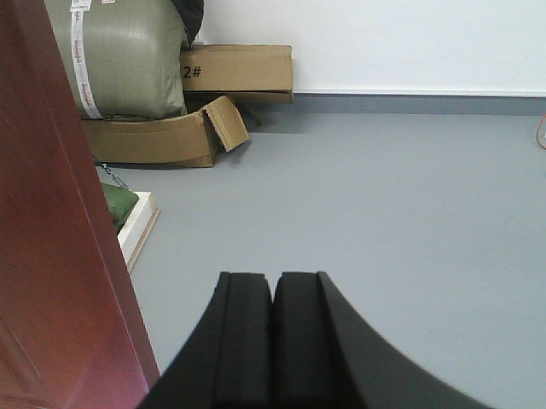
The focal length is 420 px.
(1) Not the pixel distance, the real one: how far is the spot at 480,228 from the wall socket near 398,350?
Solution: I don't see the wall socket anywhere in the frame.
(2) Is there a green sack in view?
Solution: yes
